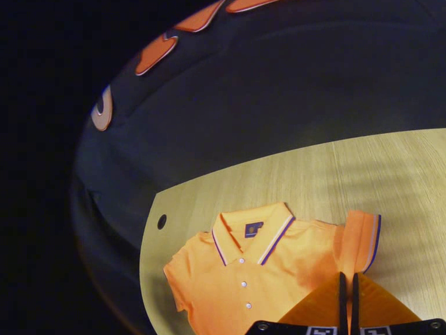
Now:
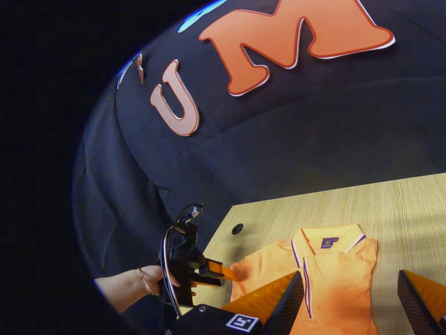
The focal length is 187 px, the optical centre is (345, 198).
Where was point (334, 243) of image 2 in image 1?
[259, 230]
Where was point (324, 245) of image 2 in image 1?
[248, 233]
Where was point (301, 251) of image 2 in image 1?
[224, 243]
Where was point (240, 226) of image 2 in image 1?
[164, 218]
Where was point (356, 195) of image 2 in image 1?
[280, 164]
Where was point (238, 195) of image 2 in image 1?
[159, 182]
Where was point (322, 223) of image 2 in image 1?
[244, 204]
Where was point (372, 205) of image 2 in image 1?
[300, 175]
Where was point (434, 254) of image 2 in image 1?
[382, 236]
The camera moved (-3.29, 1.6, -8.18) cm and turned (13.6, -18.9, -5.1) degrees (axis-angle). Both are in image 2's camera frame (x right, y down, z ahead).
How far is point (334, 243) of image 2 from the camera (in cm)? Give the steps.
In image 1: (259, 230)
Lens distortion: too large to triangulate
Depth by eye ≈ 38.6 cm
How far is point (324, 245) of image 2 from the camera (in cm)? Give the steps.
In image 1: (248, 233)
Lens distortion: too large to triangulate
Depth by eye ≈ 39.6 cm
